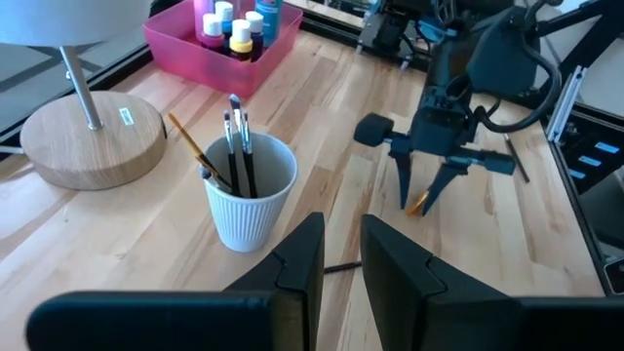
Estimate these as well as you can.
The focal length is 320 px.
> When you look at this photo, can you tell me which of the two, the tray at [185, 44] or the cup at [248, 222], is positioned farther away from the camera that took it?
The tray
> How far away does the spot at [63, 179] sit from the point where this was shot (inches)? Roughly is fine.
13 inches
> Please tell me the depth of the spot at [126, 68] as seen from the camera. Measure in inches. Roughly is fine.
19 inches
